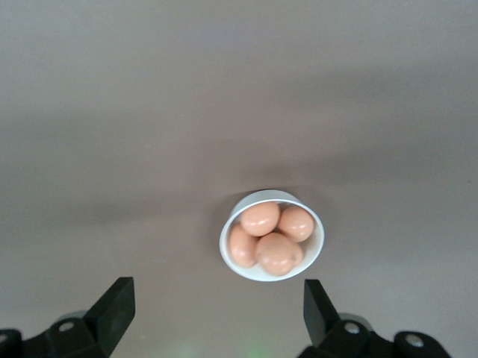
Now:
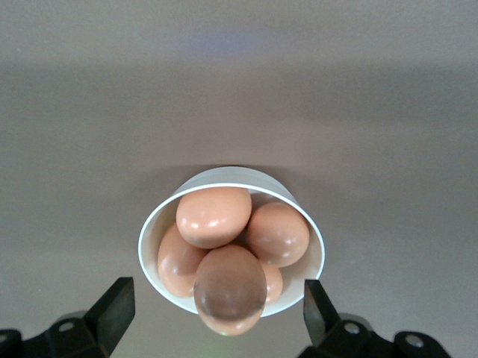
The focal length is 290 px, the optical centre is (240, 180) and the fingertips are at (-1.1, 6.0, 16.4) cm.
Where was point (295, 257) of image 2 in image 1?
[307, 235]
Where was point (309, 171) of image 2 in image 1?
[308, 186]
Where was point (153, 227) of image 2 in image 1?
[226, 232]
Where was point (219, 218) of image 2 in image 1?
[264, 219]
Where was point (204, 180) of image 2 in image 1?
[252, 200]
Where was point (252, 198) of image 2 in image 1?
[279, 206]
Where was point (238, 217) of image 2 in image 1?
[274, 217]
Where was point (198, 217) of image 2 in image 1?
[253, 220]
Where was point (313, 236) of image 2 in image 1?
[315, 222]
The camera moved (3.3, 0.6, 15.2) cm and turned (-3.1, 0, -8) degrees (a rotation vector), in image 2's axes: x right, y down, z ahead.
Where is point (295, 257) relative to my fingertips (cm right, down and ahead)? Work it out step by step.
Same point in image 1: (307, 235)
Lens distortion: small, but there's too little parallax to triangulate reliably
Depth ~ 17.6 cm
Right of the camera = (x - centre x) * depth / focal length = (295 - 240) * 17.6 / 290 = 3.3 cm
Down from the camera = (y - centre y) * depth / focal length = (257 - 180) * 17.6 / 290 = 4.7 cm
Offset = (right, down, depth) - fingertips = (3.3, 4.7, 17.6) - (-1.1, 6.0, 16.4) = (4.4, -1.3, 1.2) cm
Between the fingers? maybe
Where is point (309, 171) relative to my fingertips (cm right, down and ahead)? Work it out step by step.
Same point in image 1: (308, 186)
Lens distortion: small
Without the rotation = (308, 186) rotated by (3.1, 0, 8) degrees = (308, 180)
Parallax in y = 180 - 171 = 9 px, too small to triangulate
Depth ~ 20.0 cm
Right of the camera = (x - centre x) * depth / focal length = (309 - 240) * 20.0 / 290 = 4.8 cm
Down from the camera = (y - centre y) * depth / focal length = (171 - 180) * 20.0 / 290 = -0.6 cm
Offset = (right, down, depth) - fingertips = (4.8, -0.6, 20.0) - (-1.1, 6.0, 16.4) = (5.9, -6.6, 3.6) cm
Between the fingers? no
